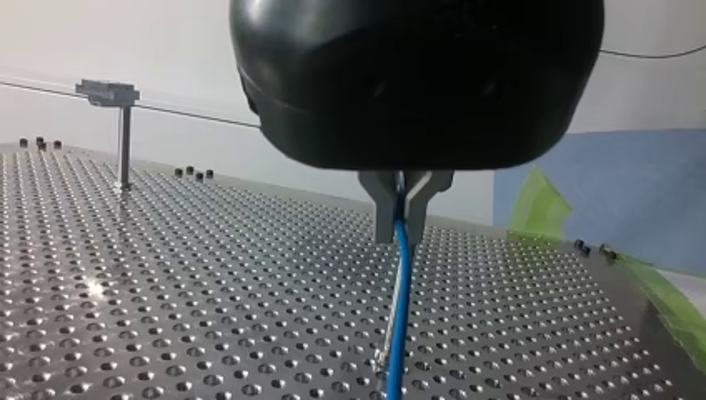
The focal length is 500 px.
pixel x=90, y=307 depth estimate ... 0.306 metres
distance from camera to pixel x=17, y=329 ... 0.266 metres
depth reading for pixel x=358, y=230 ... 0.549 metres
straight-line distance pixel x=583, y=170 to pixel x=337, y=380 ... 0.847 metres
